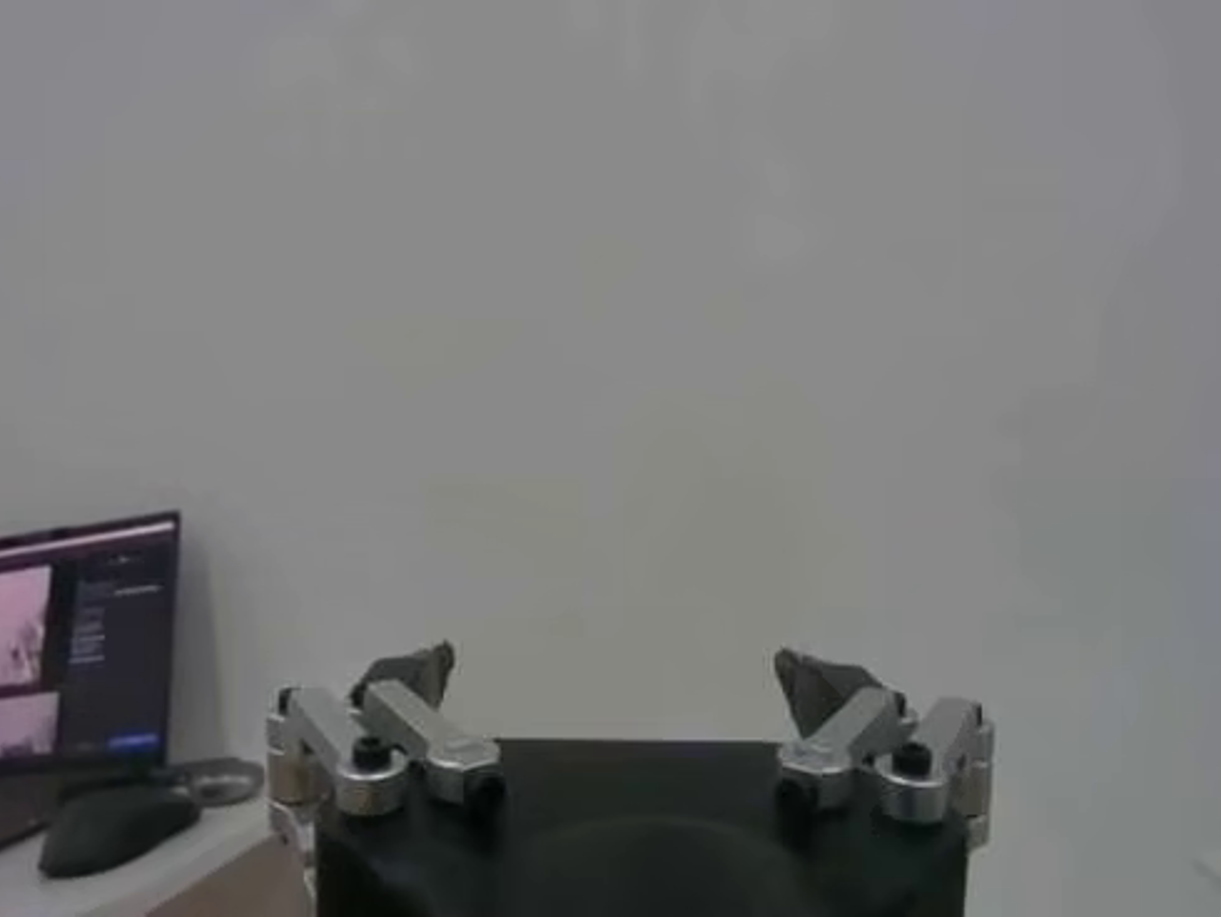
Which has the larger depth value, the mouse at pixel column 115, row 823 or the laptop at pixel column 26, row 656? the laptop
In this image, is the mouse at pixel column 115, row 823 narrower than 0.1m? yes
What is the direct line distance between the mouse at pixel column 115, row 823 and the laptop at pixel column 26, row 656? about 0.378m
